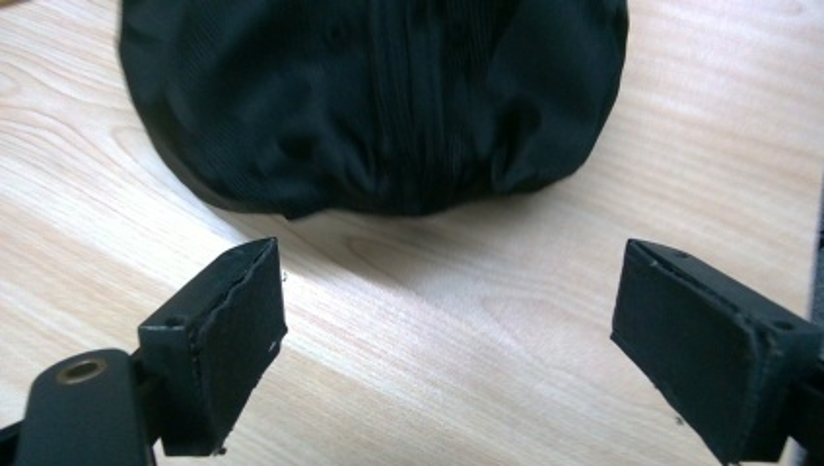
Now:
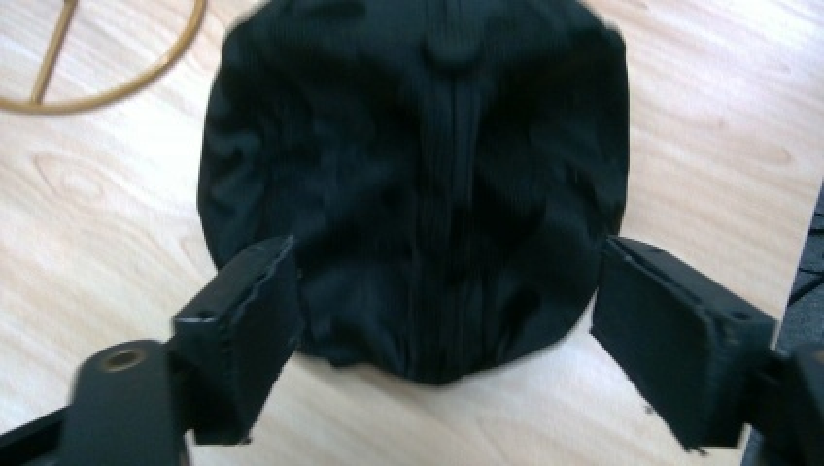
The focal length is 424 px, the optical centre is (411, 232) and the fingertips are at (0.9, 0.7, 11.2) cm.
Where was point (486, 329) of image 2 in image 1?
[476, 130]
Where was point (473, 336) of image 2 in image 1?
[458, 129]
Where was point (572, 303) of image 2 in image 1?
[579, 123]
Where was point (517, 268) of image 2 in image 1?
[509, 63]
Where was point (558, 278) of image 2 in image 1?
[557, 85]
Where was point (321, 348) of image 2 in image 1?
[272, 189]
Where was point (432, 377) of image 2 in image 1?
[413, 204]
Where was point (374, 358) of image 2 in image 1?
[337, 188]
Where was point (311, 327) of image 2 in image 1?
[256, 161]
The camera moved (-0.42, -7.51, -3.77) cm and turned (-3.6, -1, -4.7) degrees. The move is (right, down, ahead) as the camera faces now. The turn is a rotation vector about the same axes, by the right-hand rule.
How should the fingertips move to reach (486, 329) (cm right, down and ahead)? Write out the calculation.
Same point in image 1: (476, 130)
Lens distortion: small
With the camera's turn undone = (476, 130) rotated by (3.6, 1, 4.7) degrees = (494, 107)
Disparity in y = 107 − 329 = -222 px
Pixels from centre = 107 − 232 = -125 px
Depth = (focal length × move down − pixels from centre × move ahead) ÷ disparity = (424 × (-7.51) − (-125) × (-3.77)) ÷ (-222) = (-3184.24 − 471.25) ÷ (-222) = -3655.49 ÷ (-222) = 16.5 cm
Right of the camera = (x − centre x) × depth ÷ focal length = (486 − 411) × 16.5 ÷ 424 = 2.9 cm
Down from the camera = (y − centre y) × depth ÷ focal length = (329 − 232) × 16.5 ÷ 424 = 3.8 cm
Offset = (right, down, depth) − fingertips = (2.9, 3.8, 16.5) − (0.9, 0.7, 11.2) = (2.0, 3.1, 5.3) cm
Between the fingers? no
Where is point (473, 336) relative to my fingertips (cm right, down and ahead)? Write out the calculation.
Same point in image 1: (458, 129)
Lens distortion: small
With the camera's turn undone = (458, 129) rotated by (3.6, 1, 4.7) degrees = (476, 105)
Disparity in y = 105 − 336 = -231 px
Pixels from centre = 105 − 232 = -127 px
Depth = (focal length × move down − pixels from centre × move ahead) ÷ disparity = (424 × (-7.51) − (-127) × (-3.77)) ÷ (-231) = (-3184.24 − 478.79) ÷ (-231) = -3663.03 ÷ (-231) = 15.9 cm
Right of the camera = (x − centre x) × depth ÷ focal length = (473 − 411) × 15.9 ÷ 424 = 2.3 cm
Down from the camera = (y − centre y) × depth ÷ focal length = (336 − 232) × 15.9 ÷ 424 = 3.9 cm
Offset = (right, down, depth) − fingertips = (2.3, 3.9, 15.9) − (0.9, 0.7, 11.2) = (1.4, 3.2, 4.7) cm
Between the fingers? no
